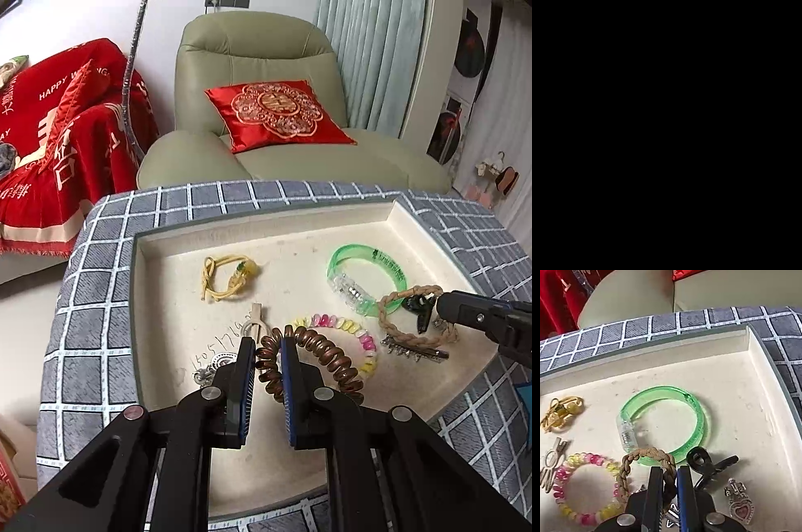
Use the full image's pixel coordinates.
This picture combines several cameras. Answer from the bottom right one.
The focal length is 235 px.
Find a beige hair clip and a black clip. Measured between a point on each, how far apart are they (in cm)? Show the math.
Beige hair clip: pixel (552, 460), depth ≈ 20.5 cm
Black clip: pixel (708, 464), depth ≈ 15.8 cm
Gap in the image plane ≈ 14.0 cm
Depth gap = 20.5 − 15.8 = 4.7 cm
Total distance = √(gap in the image plane² + depth gap²) = √(14.0² + 4.7²) = 14.8 cm
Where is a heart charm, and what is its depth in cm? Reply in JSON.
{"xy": [740, 504], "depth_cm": 14.9}
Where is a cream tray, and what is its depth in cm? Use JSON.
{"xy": [780, 407], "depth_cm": 17.0}
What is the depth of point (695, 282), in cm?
56.8
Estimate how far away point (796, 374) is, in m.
0.206
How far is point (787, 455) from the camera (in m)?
0.162
